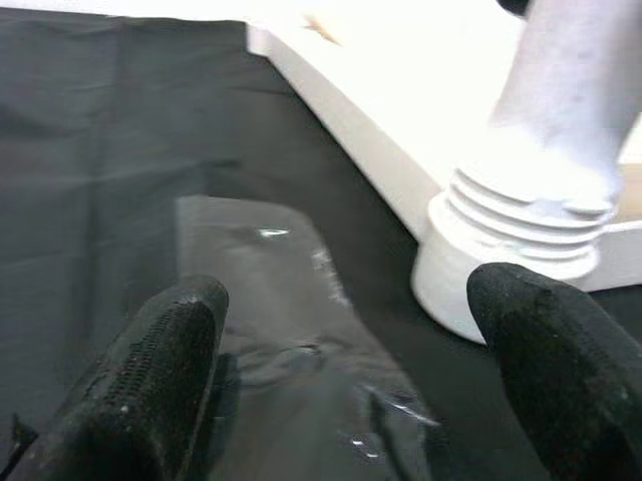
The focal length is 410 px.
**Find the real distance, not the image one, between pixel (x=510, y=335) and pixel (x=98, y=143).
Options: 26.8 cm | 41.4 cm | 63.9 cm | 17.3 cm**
26.8 cm

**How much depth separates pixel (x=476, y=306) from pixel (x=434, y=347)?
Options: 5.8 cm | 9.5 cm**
5.8 cm

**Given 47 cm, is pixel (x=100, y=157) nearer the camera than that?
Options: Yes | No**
Yes

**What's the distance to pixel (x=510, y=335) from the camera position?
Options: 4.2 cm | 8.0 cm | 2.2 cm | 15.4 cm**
8.0 cm

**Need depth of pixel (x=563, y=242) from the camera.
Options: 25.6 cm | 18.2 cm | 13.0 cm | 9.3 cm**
13.0 cm

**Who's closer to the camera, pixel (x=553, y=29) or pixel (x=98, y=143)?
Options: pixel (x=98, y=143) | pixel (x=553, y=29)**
pixel (x=553, y=29)

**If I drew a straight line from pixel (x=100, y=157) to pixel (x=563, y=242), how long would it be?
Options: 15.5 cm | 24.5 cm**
24.5 cm

